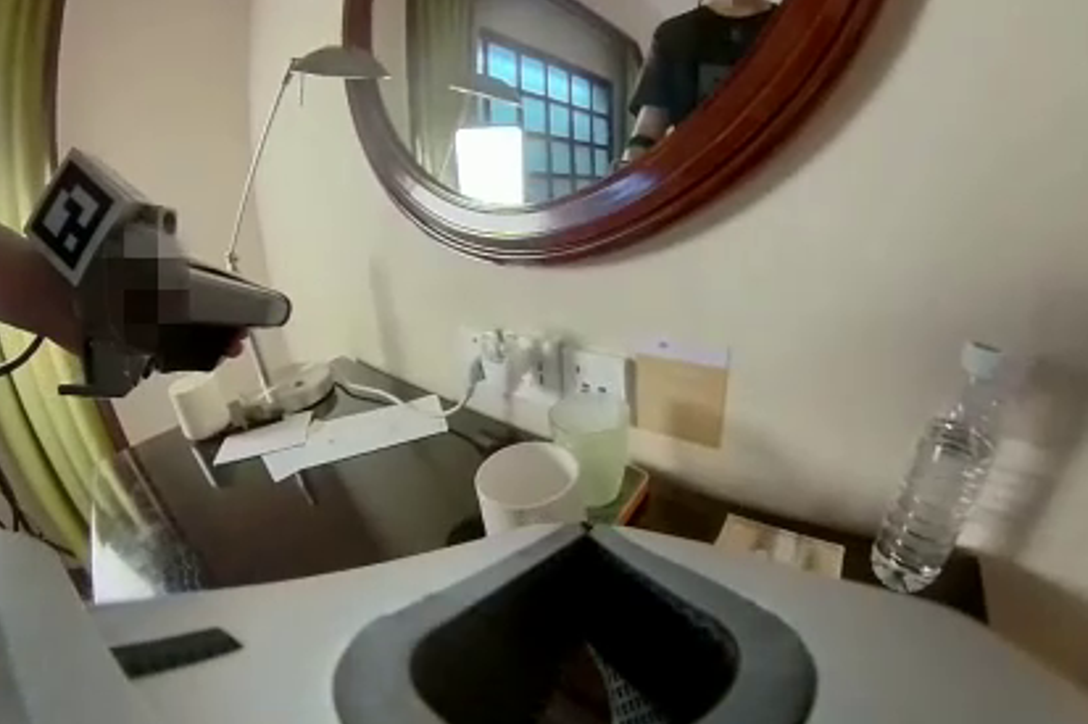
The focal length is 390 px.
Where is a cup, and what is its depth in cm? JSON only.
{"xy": [528, 483], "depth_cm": 31.0}
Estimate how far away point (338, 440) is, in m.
0.516
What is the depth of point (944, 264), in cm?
25.1
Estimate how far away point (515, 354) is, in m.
0.465
